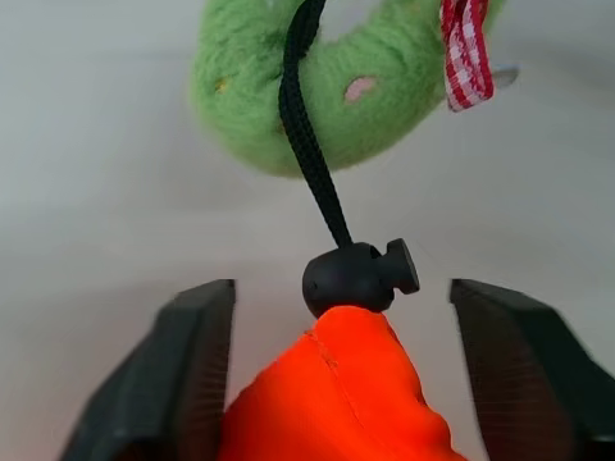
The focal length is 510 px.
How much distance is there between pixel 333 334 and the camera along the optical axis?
0.278ft

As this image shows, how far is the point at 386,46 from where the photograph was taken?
9.8cm

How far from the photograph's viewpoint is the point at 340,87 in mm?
99

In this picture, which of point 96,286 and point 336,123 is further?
point 96,286

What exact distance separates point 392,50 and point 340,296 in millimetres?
48

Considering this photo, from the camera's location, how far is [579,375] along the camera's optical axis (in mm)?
68

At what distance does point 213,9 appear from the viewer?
10.6cm

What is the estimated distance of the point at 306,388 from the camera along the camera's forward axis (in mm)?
81

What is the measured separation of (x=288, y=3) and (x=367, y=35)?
0.019 meters

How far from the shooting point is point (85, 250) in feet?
0.443

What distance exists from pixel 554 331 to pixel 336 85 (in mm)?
58

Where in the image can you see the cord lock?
(355, 278)

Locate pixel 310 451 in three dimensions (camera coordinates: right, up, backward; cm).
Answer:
(0.0, -3.4, -7.6)

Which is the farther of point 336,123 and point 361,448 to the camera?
point 336,123

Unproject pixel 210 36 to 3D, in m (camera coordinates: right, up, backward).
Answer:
(-0.020, 0.039, -0.104)

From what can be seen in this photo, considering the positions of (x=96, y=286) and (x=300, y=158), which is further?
(x=96, y=286)

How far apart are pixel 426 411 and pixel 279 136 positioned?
58 millimetres

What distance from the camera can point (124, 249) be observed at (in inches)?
5.32
